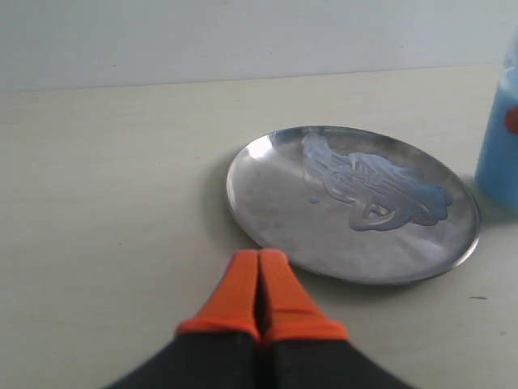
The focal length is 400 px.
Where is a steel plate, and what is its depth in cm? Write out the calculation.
Position in the image: (275, 211)
Opposite edges: (227, 173), (478, 236)
Span in pixels = sqrt((478 - 227)^2 + (236 - 173)^2) = 259 px
Real span ≈ 24.7 cm
Distance from the camera = focal length * real span / span in pixels = 400 * 24.7 / 259 = 38.1 cm
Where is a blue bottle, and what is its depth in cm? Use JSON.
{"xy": [501, 138], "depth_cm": 38.4}
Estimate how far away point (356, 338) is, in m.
0.289
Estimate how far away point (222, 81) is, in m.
0.672
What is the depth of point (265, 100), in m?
0.617
